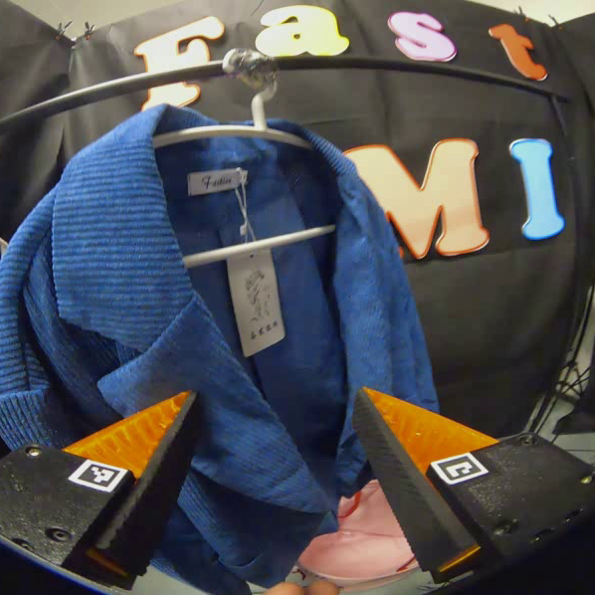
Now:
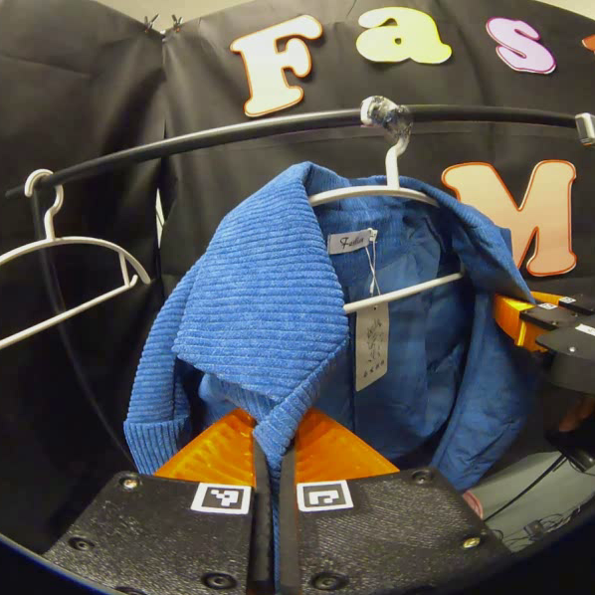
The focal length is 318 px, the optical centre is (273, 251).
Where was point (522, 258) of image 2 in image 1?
[429, 236]
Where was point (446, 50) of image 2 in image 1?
[343, 42]
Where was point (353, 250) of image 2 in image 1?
[219, 191]
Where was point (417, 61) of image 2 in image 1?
[314, 54]
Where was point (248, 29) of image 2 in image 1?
[153, 33]
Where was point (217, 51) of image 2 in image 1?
[121, 55]
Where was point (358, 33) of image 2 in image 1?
[259, 31]
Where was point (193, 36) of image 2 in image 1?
[101, 42]
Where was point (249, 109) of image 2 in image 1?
[145, 111]
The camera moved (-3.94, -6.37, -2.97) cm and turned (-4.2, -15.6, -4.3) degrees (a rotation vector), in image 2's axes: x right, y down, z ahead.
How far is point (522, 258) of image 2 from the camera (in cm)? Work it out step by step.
Match in image 1: (429, 236)
Lens distortion: too large to triangulate
Depth by eye ≈ 54.4 cm
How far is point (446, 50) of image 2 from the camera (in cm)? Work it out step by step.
Match in image 1: (343, 42)
Lens distortion: too large to triangulate
Depth by eye ≈ 53.1 cm
